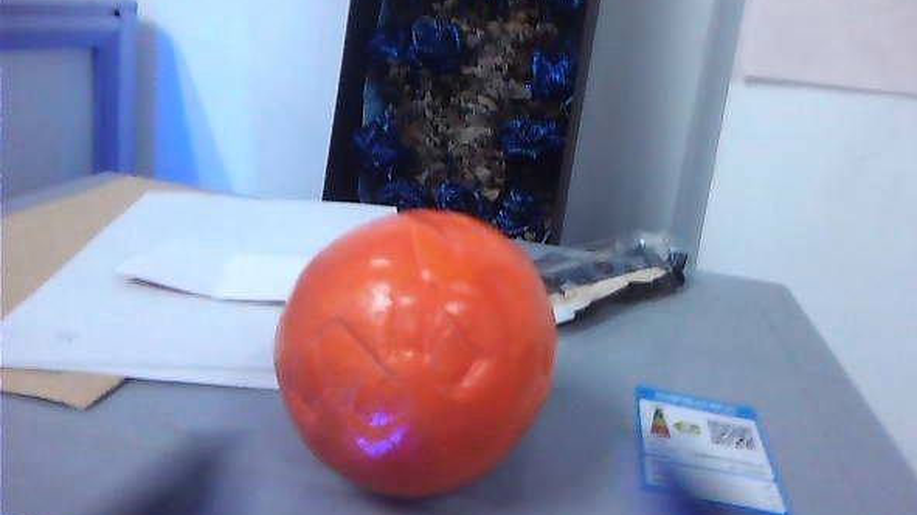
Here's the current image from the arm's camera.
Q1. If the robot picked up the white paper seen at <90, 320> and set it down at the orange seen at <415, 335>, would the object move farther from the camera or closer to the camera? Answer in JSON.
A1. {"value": "closer"}

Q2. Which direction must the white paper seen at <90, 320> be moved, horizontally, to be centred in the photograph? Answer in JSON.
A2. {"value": "right"}

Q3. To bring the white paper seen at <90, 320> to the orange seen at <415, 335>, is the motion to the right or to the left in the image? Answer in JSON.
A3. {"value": "right"}

